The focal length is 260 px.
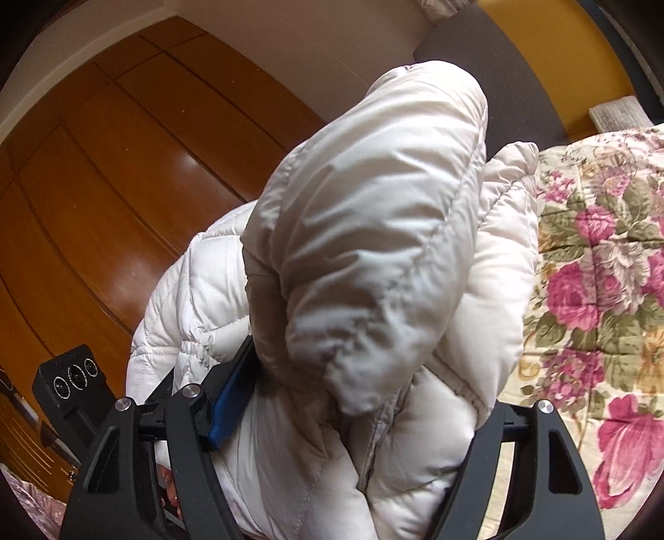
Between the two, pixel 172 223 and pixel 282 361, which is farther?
pixel 172 223

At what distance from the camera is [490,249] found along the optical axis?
0.234 feet

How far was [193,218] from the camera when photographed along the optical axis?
109.6 centimetres

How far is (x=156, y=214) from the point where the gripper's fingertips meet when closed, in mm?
1279

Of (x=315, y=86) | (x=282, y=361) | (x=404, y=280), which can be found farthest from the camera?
(x=315, y=86)

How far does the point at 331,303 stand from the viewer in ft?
0.20

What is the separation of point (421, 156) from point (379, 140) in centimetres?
1.2

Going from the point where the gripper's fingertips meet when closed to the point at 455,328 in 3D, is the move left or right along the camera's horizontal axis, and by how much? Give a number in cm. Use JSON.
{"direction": "right", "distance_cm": 3.3}

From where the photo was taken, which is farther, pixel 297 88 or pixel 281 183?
pixel 297 88

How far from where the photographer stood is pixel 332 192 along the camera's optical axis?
0.202ft

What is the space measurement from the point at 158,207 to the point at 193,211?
7.54 inches

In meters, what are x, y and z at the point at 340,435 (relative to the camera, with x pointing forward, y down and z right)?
(0.072, 0.049, 0.003)

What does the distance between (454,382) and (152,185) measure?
1.42m

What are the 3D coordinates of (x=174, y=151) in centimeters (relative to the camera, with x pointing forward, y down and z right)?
(105.2, -68.6, -83.1)

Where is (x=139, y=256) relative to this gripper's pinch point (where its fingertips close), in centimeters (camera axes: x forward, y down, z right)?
(82.5, -15.2, -89.4)

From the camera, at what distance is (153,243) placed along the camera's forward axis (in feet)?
3.25

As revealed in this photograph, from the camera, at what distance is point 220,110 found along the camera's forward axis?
3.899 ft

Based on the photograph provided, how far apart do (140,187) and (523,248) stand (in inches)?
56.81

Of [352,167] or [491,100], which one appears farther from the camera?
[491,100]

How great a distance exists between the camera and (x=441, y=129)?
6.2cm

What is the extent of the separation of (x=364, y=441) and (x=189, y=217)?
4.224 feet

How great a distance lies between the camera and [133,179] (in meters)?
0.95

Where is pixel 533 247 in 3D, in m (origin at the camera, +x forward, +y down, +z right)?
(0.076, -0.013, 0.078)

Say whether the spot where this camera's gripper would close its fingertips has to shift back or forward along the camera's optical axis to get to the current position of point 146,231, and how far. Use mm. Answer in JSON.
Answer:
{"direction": "forward", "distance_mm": 848}

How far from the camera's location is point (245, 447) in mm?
81

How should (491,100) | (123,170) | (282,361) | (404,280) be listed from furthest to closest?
(123,170) > (491,100) > (282,361) > (404,280)

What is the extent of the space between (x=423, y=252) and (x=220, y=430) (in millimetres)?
81
